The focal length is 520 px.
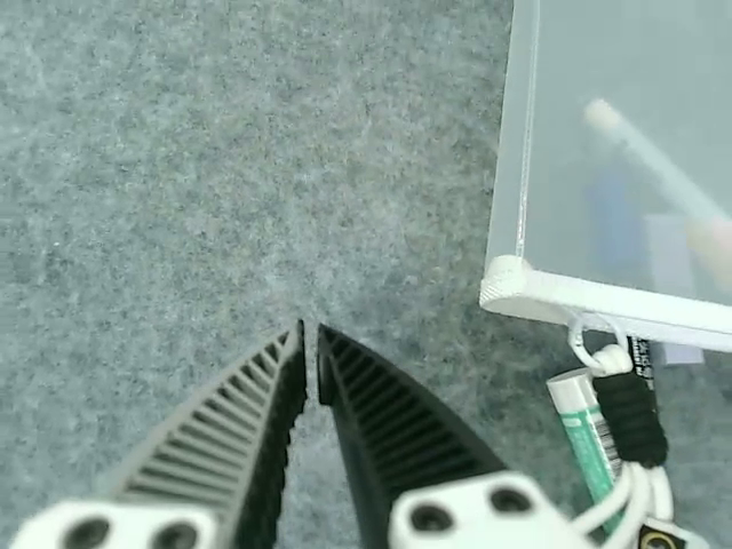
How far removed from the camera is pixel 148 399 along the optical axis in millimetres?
186

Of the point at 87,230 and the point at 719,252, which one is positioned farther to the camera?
the point at 719,252

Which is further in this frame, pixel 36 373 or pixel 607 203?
pixel 607 203

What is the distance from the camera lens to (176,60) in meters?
0.217

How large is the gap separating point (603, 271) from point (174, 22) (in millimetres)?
208

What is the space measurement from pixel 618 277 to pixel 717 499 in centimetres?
9.3

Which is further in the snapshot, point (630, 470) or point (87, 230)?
point (87, 230)

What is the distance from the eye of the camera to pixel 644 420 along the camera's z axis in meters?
0.173

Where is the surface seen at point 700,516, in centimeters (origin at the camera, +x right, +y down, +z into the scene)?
(12.8, 9.2, 19.7)

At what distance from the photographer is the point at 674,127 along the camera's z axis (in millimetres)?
232

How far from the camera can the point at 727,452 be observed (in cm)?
20.4

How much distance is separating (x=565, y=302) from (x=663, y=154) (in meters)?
0.106

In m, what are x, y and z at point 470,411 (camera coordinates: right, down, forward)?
(0.040, 0.051, 0.195)

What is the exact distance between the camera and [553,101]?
0.229 metres

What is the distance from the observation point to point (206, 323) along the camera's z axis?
0.636ft

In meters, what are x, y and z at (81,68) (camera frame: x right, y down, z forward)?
(-0.116, -0.085, 0.212)

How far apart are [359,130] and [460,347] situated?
3.87 inches

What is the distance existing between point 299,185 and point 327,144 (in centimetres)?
2.2

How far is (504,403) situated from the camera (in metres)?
0.197

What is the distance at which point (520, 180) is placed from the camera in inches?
8.57

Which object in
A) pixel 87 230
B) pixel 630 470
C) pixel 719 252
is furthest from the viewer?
pixel 719 252

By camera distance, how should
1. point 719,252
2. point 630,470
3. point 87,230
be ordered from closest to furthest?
point 630,470, point 87,230, point 719,252

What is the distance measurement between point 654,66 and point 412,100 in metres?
0.116
